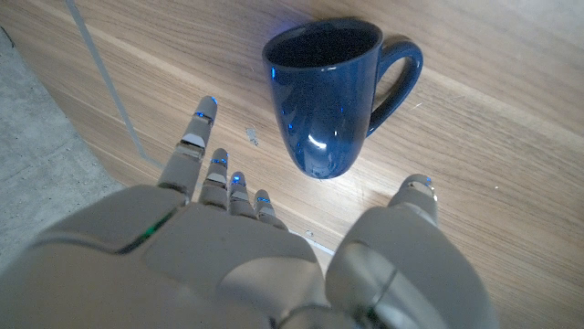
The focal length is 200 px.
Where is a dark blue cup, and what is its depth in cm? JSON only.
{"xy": [333, 82], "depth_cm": 12.3}
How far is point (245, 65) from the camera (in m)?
0.22
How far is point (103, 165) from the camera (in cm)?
64.1
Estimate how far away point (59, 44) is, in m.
0.32
